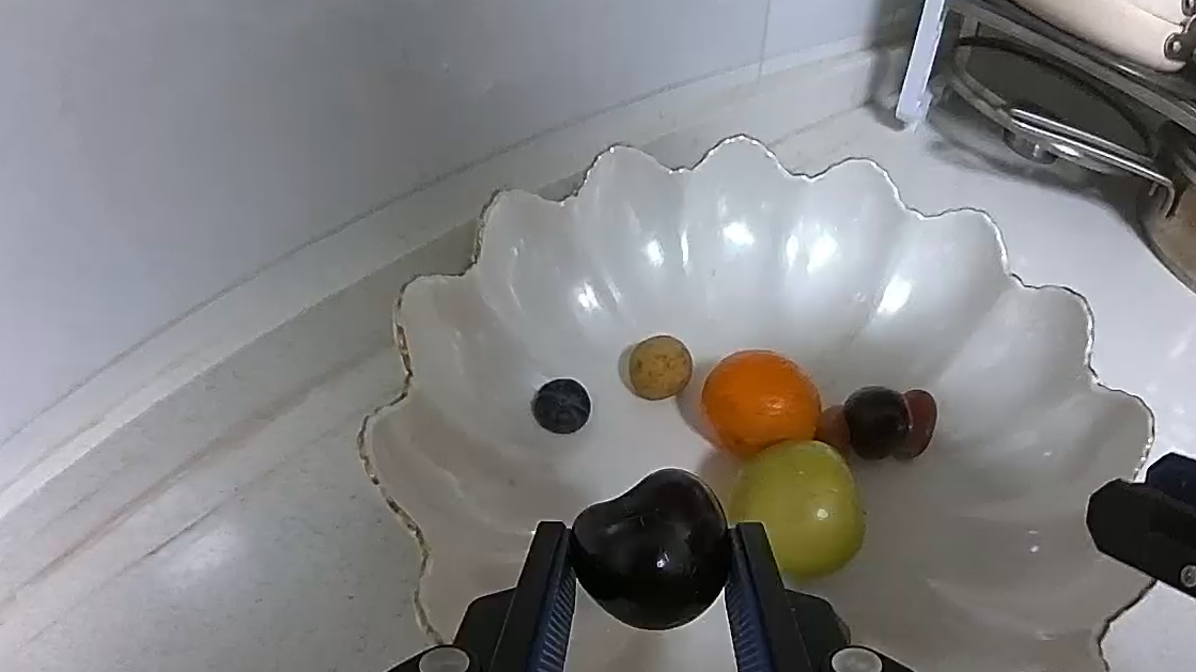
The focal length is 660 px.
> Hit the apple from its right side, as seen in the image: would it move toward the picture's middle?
yes
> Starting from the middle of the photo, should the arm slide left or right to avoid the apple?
left
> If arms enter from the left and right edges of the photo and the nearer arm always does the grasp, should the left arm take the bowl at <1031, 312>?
no
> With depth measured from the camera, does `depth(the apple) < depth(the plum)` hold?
no
